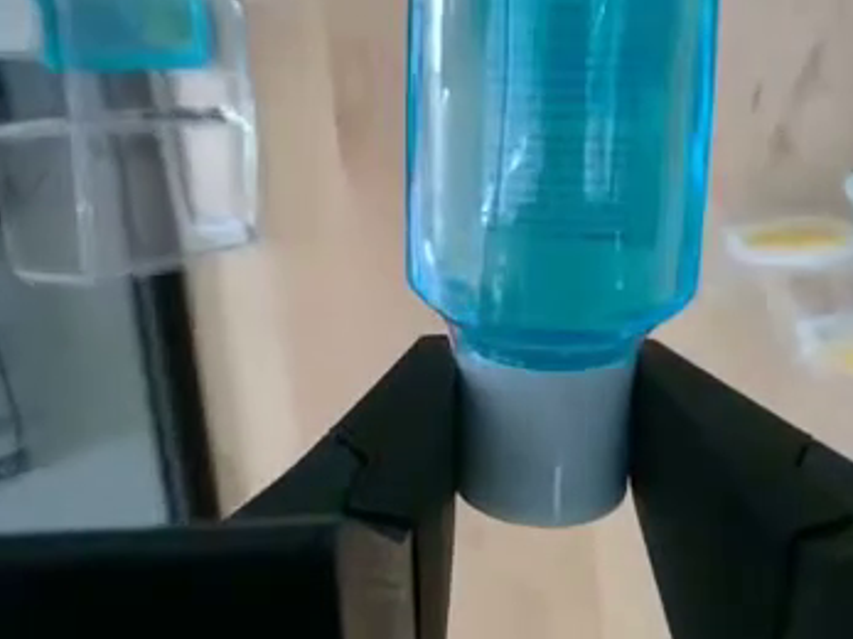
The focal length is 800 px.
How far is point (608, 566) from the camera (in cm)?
26.7
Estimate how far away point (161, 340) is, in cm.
37.3
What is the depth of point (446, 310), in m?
0.091
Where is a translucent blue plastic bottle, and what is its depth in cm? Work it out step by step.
Pixel: (566, 50)
Opposite edges: (408, 148), (705, 153)
Apparent size = sqrt((705 - 408)^2 + (153 - 148)^2) = 297 px
Physical size: about 3.3 cm
Depth = focal length * physical size / apparent size = 800 * 3.3 / 297 = 8.9 cm
